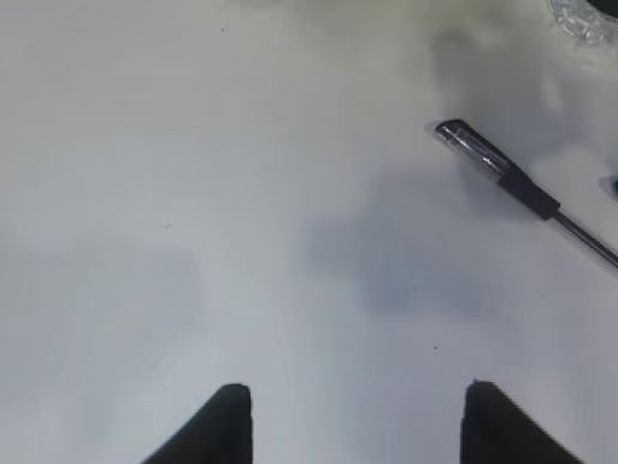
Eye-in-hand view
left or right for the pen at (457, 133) Confirmed: right.
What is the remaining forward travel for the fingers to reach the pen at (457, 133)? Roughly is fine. Approximately 184 millimeters.
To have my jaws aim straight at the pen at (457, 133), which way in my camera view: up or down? The answer is up.
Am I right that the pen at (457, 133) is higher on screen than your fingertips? Yes.
